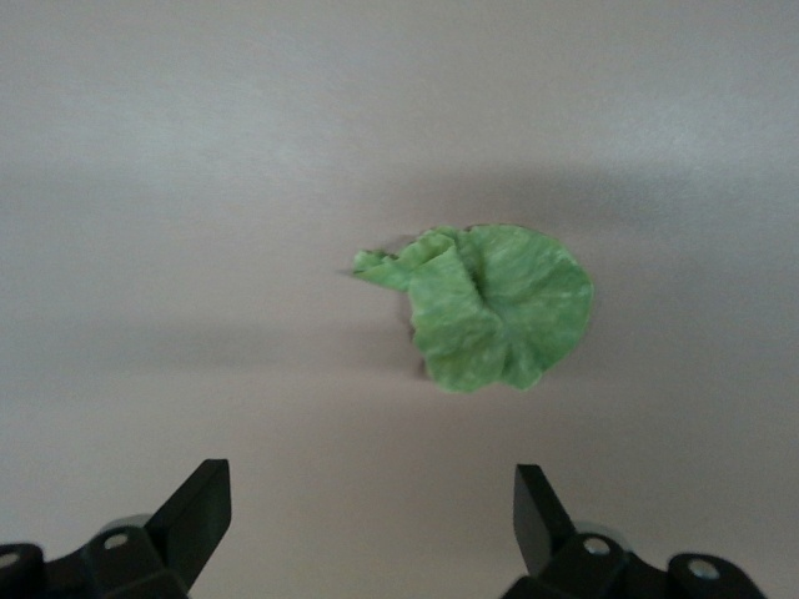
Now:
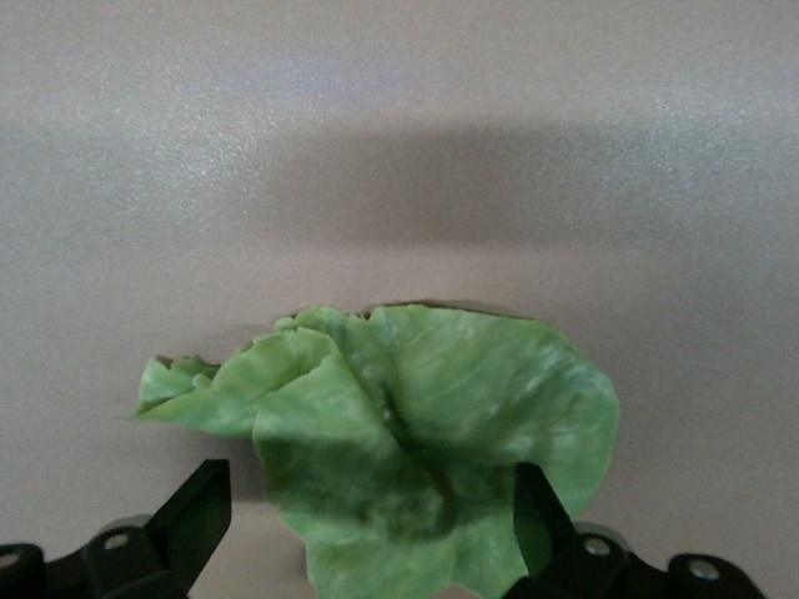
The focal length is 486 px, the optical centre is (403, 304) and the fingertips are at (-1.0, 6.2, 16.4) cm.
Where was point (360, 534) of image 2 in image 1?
[456, 347]
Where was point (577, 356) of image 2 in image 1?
[572, 257]
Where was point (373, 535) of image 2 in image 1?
[464, 347]
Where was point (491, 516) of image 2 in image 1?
[524, 339]
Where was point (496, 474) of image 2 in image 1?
[528, 317]
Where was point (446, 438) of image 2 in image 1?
[504, 294]
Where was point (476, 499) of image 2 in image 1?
[517, 329]
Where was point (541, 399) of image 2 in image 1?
[553, 278]
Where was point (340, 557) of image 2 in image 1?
[446, 358]
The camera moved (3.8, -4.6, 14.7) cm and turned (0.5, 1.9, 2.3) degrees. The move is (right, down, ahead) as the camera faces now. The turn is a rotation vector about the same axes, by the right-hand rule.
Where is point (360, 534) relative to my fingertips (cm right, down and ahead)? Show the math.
Match in image 1: (456, 347)
Lens distortion: small
Corrected for the turn = (456, 347) rotated by (-0.5, -1.9, -2.3) degrees = (442, 349)
Parallax in y = 349 - 534 = -185 px
Pixels from centre = 349 - 304 = 45 px
Depth = (focal length · move down - pixels from centre · move ahead) / parallax = (486 · (-4.6) - 45 · 14.7) / (-185) = (-2235.6 - 661.5) / (-185) = -2897.1 / (-185) = 15.7 cm
Right of the camera = (x - centre x) · depth / focal length = (360 - 403) · 15.7 / 486 = -1.4 cm
Down from the camera = (y - centre y) · depth / focal length = (534 - 304) · 15.7 / 486 = 7.4 cm
Offset = (right, down, depth) - fingertips = (-1.4, 7.4, 15.7) - (-1.0, 6.2, 16.4) = (-0.4, 1.2, -0.7) cm
If I closed now, would that point be between the fingertips? maybe
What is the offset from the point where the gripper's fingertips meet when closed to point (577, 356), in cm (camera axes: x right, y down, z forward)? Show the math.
Match in image 1: (572, 257)
Lens distortion: small
Corrected for the turn = (572, 257) rotated by (-0.5, -1.9, -2.3) degrees = (552, 255)
Parallax in y = 255 - 356 = -101 px
Pixels from centre = 255 - 304 = -49 px
Depth = (focal length · move down - pixels from centre · move ahead) / parallax = (486 · (-4.6) - (-49) · 14.7) / (-101) = (-2235.6 - (-720.3)) / (-101) = -1515.3 / (-101) = 15.0 cm
Right of the camera = (x - centre x) · depth / focal length = (577 - 403) · 15.0 / 486 = 5.4 cm
Down from the camera = (y - centre y) · depth / focal length = (356 - 304) · 15.0 / 486 = 1.6 cm
Offset = (right, down, depth) - fingertips = (5.4, 1.6, 15.0) - (-1.0, 6.2, 16.4) = (6.4, -4.6, -1.4) cm
If I closed now, would that point be between the fingertips? no
